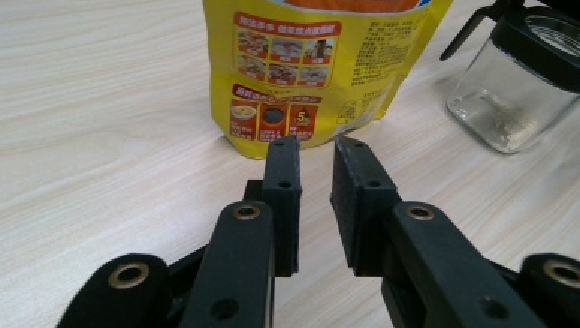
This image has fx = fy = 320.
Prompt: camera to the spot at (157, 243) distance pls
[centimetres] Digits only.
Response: 16.7

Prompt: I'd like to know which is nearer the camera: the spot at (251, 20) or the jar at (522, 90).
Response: spot at (251, 20)

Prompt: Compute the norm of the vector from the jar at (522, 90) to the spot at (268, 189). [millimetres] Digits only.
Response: 228

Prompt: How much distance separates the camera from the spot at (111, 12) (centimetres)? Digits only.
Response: 28.4

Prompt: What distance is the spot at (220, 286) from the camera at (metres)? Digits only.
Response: 0.055

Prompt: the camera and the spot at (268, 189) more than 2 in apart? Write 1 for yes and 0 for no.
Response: 1

